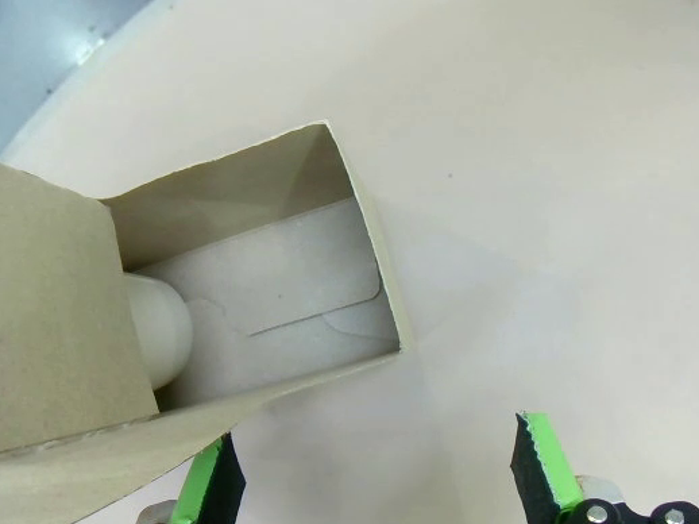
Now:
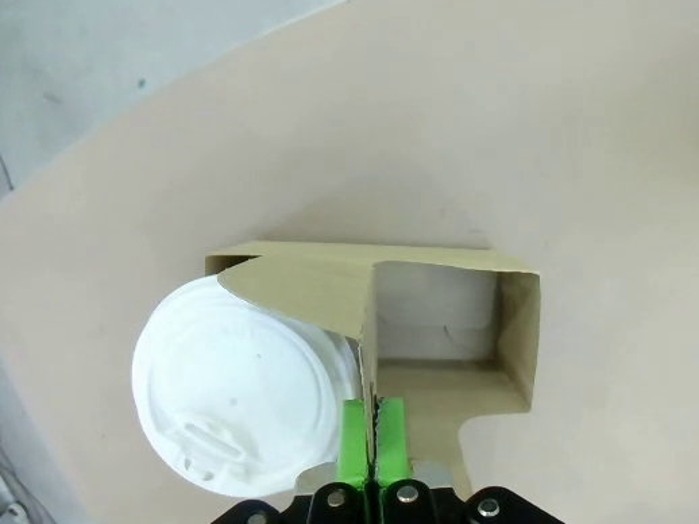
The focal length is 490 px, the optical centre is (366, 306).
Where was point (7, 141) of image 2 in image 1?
hidden
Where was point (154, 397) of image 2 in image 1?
out of view
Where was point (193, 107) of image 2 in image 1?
[45, 150]
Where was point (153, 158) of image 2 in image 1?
hidden
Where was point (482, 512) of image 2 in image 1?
on the gripper
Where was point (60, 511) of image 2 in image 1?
out of view
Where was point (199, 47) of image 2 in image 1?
hidden
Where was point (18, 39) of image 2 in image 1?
hidden
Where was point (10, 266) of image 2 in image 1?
out of view
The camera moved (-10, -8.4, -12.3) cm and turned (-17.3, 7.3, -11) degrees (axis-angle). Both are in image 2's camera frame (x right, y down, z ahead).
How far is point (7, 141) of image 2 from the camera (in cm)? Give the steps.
Same point in image 1: hidden, so can't triangulate
Estimated depth ≈ 116.0 cm
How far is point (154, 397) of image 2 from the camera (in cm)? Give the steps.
Same point in image 1: out of view, so can't triangulate
Estimated depth ≈ 22.9 cm
